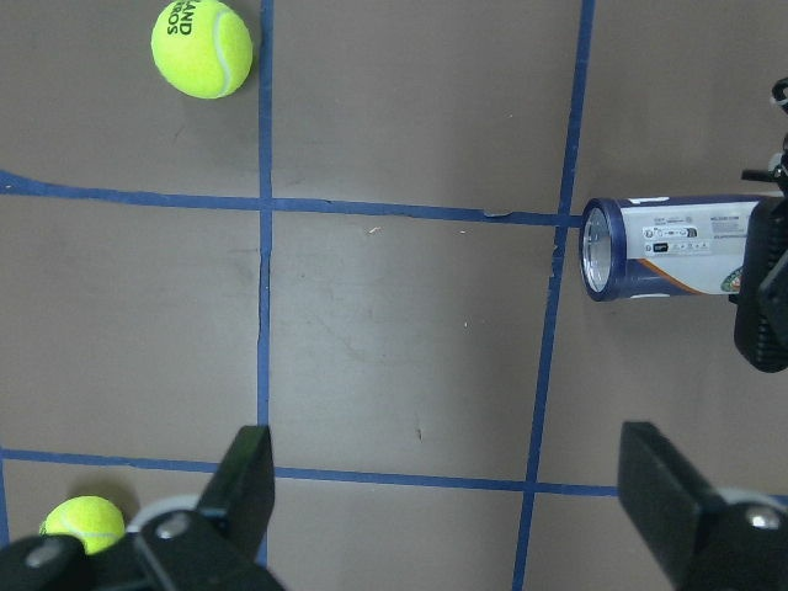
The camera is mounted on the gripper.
Is the can located on the left relative to the gripper in this image? Write 1 for yes and 0 for no. 0
Q: Based on the wrist camera image, which vertical direction must the end effector shift to point directly at the can? Up, in its own frame.
How far ahead, along the approach direction, is the can from the gripper fingers? I need it in centimeters. Estimated 23.4 centimeters.
